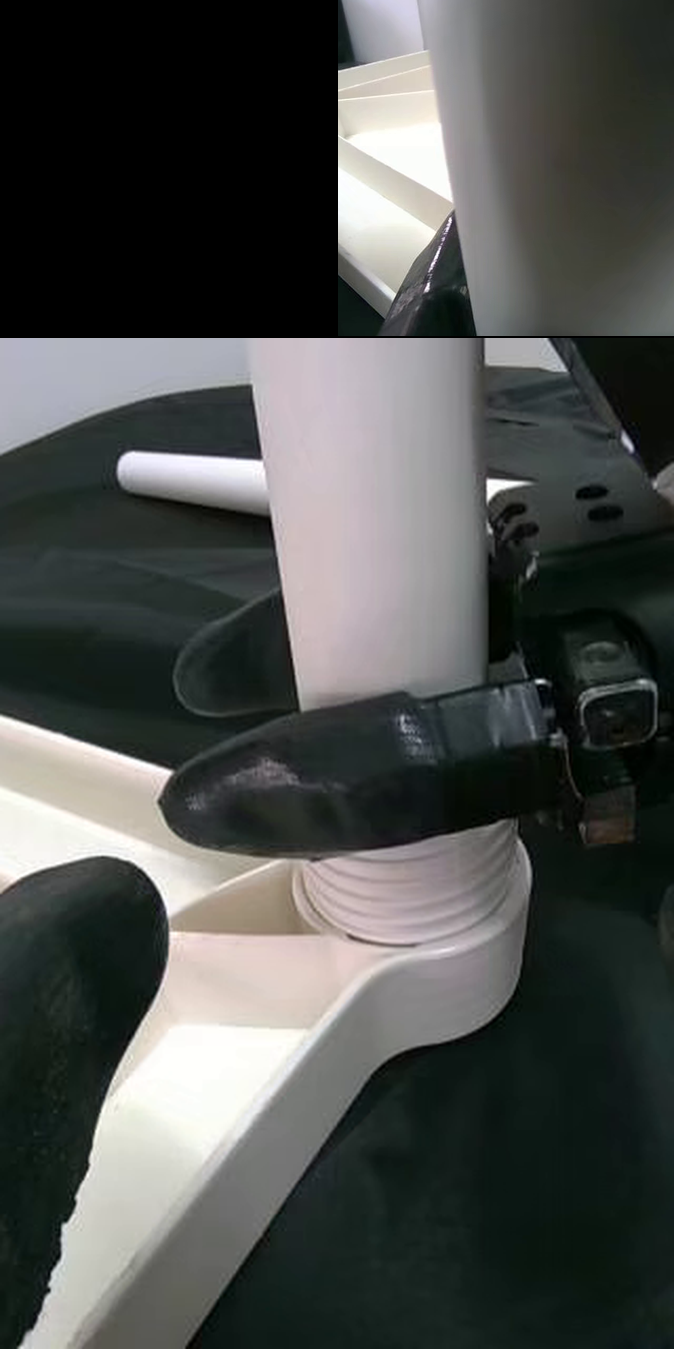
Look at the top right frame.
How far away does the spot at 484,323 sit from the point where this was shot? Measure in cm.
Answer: 6.2 centimeters
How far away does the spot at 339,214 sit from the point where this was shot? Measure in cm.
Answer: 18.9 centimeters
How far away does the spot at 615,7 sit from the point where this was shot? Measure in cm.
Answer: 3.7 centimeters
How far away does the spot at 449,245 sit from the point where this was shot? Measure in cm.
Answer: 6.7 centimeters
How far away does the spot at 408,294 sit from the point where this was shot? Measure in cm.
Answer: 6.2 centimeters
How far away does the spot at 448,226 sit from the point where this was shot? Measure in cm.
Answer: 7.2 centimeters
